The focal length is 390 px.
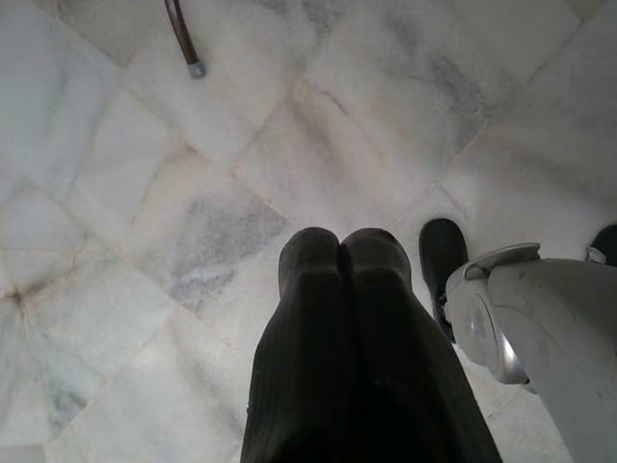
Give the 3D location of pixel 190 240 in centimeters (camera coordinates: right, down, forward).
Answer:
(-21.3, 1.8, 69.6)

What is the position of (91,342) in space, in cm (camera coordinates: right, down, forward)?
(-42.4, 21.7, 75.6)

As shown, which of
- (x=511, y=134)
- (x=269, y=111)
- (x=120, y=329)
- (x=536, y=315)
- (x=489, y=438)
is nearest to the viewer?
(x=489, y=438)

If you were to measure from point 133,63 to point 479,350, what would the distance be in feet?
2.326

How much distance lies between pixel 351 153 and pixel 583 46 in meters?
0.363

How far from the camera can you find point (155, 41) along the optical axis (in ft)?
2.242

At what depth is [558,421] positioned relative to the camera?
18.0cm

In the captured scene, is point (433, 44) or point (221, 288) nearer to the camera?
point (433, 44)

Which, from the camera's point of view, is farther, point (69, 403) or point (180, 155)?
point (69, 403)

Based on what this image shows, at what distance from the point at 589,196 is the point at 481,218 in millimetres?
154

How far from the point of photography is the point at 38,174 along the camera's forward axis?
0.753 m

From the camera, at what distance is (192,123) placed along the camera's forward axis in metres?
0.677

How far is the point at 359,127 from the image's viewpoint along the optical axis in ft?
2.055

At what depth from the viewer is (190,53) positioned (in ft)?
2.047

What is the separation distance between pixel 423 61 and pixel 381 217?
0.248 m

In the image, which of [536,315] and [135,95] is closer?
[536,315]

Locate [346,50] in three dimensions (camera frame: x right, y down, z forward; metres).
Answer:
(0.056, -0.285, 0.622)

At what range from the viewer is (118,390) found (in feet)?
2.466

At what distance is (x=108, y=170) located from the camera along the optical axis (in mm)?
718

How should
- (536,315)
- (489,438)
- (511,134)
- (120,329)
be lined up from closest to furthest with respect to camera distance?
(489,438), (536,315), (511,134), (120,329)

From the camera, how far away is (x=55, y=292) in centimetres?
76.4

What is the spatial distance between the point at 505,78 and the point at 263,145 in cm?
38.6

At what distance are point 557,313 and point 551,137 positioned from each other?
19.20 inches
